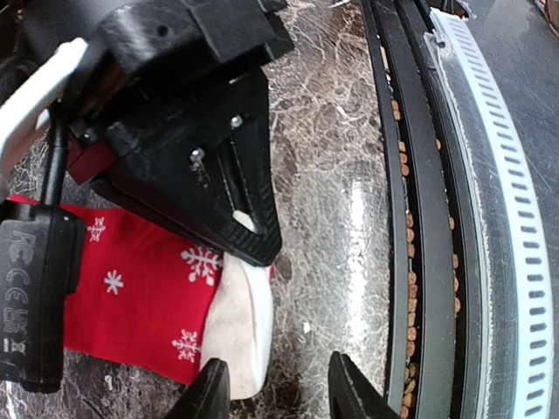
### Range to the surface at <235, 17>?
Around 2.4 inches.

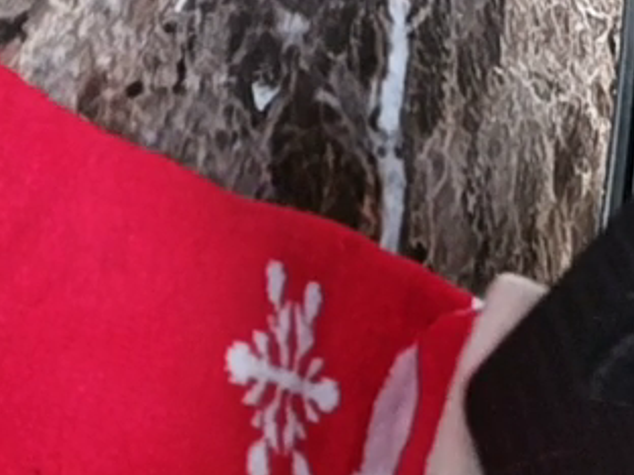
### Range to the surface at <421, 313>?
Around 3.8 inches.

